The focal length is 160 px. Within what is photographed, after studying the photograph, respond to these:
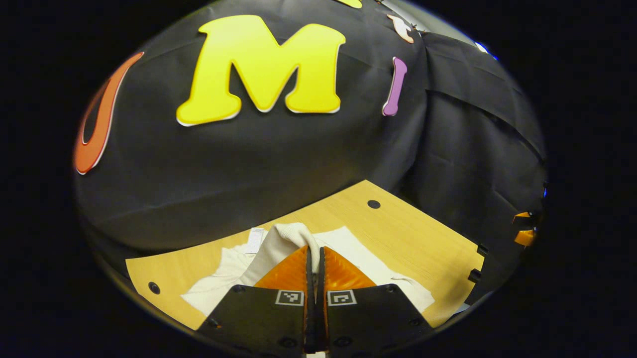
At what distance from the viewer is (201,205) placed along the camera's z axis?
11.04 inches

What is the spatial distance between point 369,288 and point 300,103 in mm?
344

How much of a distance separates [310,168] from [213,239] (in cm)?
35.3

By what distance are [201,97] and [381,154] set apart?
0.634 metres

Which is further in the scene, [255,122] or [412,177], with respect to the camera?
[412,177]

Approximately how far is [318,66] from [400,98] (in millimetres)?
394

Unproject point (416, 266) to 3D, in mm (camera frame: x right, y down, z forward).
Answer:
(282, 271, 326)

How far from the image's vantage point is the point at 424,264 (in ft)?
1.075

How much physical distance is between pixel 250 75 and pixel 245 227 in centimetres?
41.5

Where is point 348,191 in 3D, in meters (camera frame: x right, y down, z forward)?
(0.123, 0.042, 0.618)

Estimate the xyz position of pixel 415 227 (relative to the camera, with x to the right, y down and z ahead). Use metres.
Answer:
(0.347, 0.183, 0.464)

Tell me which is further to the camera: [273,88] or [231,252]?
[231,252]

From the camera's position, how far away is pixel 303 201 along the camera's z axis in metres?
0.488

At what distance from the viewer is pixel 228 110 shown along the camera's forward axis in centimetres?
21.9

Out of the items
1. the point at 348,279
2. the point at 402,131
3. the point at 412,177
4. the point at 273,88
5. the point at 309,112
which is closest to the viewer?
the point at 348,279

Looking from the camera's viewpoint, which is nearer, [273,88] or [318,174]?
[273,88]

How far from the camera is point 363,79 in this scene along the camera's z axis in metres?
0.329

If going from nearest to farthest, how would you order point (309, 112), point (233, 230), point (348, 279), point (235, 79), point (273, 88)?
point (348, 279) < point (235, 79) < point (273, 88) < point (309, 112) < point (233, 230)

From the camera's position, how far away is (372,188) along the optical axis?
654 mm

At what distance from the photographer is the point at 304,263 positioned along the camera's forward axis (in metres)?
0.102

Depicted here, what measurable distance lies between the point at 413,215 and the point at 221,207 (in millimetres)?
632

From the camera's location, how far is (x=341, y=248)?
0.376 m

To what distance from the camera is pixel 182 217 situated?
25.9 cm
